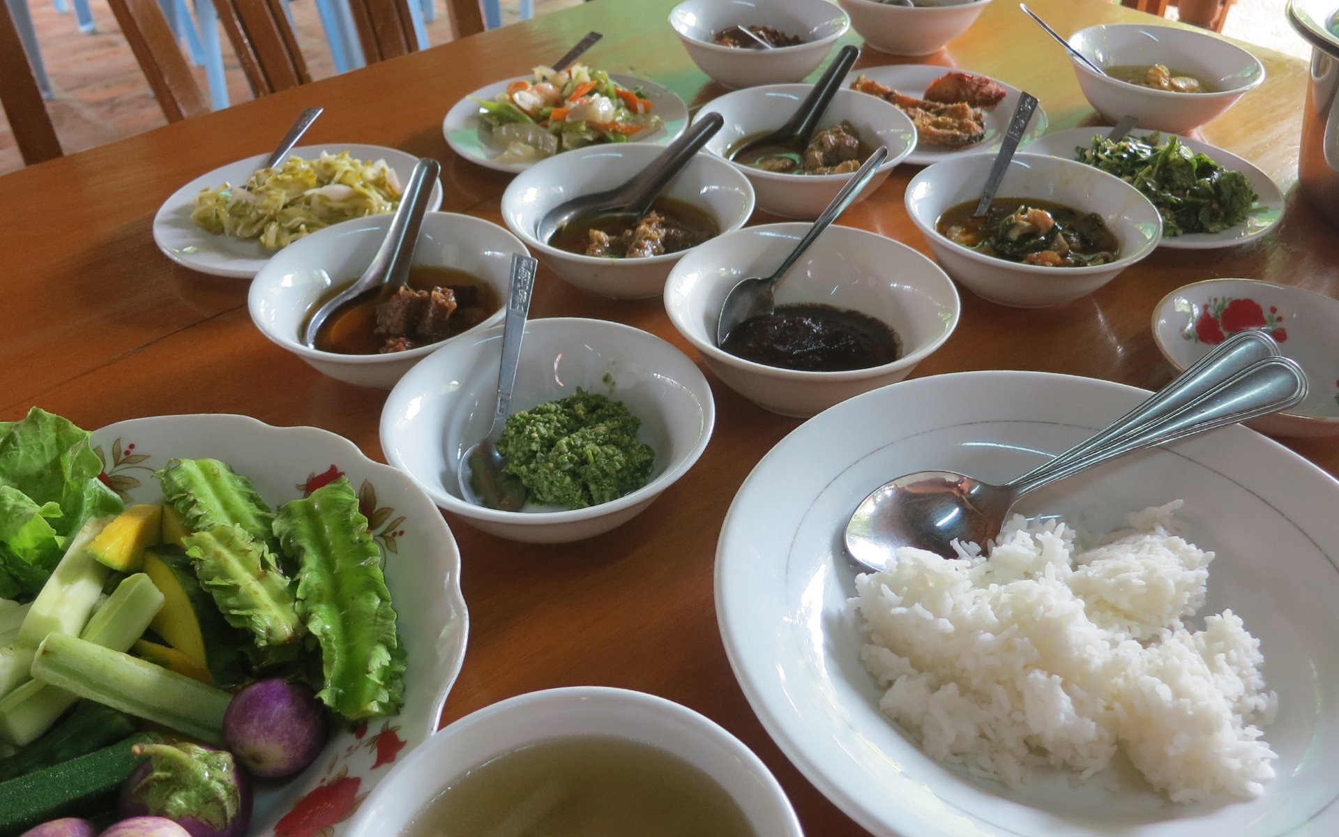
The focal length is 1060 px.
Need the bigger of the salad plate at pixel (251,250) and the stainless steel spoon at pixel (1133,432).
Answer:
stainless steel spoon
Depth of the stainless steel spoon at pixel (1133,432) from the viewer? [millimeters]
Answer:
408
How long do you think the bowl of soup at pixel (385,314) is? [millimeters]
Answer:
137
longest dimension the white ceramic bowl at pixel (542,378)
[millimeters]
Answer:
141
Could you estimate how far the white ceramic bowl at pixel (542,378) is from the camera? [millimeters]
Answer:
474
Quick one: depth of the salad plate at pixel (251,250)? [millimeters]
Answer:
564
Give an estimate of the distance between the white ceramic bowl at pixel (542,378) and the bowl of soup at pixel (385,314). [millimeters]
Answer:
92
